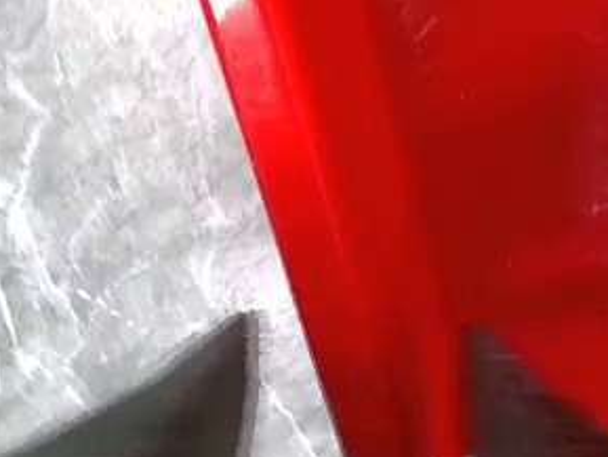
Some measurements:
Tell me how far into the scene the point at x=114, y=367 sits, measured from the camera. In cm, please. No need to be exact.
Estimated at 22 centimeters.
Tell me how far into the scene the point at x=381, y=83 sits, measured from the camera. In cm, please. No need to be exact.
Estimated at 18 centimeters.
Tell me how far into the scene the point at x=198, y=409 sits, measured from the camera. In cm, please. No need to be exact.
Estimated at 11 centimeters.
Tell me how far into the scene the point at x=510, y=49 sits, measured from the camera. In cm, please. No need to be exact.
Estimated at 18 centimeters.
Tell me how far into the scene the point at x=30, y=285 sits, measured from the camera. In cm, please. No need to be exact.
Estimated at 22 centimeters.
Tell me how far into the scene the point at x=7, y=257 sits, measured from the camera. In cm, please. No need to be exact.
Estimated at 22 centimeters.
